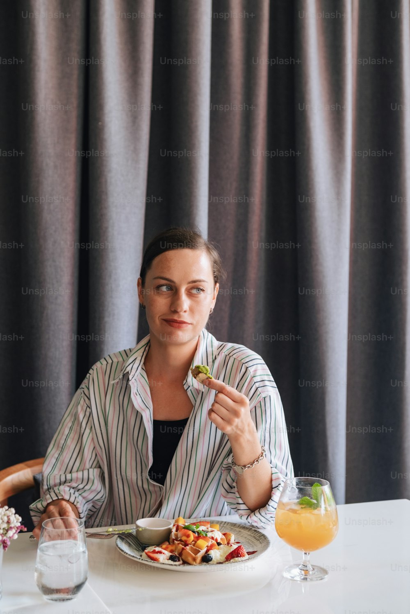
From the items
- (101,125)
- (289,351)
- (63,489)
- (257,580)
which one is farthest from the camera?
(289,351)

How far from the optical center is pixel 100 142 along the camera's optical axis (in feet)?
6.44

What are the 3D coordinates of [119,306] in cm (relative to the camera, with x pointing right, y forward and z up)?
(-29, 200, 0)

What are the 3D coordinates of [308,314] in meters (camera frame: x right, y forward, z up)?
(0.39, 2.21, -0.03)

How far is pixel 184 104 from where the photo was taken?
81.0 inches

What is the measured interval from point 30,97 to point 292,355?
4.36 ft

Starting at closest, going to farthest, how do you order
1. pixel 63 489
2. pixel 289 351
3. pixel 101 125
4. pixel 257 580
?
1. pixel 257 580
2. pixel 63 489
3. pixel 101 125
4. pixel 289 351

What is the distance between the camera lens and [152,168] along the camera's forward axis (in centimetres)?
217

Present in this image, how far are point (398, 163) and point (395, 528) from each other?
1.57 metres

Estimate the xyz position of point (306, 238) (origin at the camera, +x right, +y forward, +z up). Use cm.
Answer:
(38, 220, 26)

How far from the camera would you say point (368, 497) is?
7.84 feet

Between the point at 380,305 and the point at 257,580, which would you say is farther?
the point at 380,305

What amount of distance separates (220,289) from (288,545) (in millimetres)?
1214

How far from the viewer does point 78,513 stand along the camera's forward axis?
1.29 meters

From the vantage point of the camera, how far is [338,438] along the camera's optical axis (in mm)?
2207

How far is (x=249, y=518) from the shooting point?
121 centimetres

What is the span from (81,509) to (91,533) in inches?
7.4

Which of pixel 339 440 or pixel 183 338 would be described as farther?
pixel 339 440

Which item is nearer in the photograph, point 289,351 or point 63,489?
point 63,489

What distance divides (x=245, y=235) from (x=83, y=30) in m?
0.91

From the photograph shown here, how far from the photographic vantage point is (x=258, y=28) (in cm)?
216

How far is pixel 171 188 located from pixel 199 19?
1.91 feet

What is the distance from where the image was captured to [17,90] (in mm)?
2012
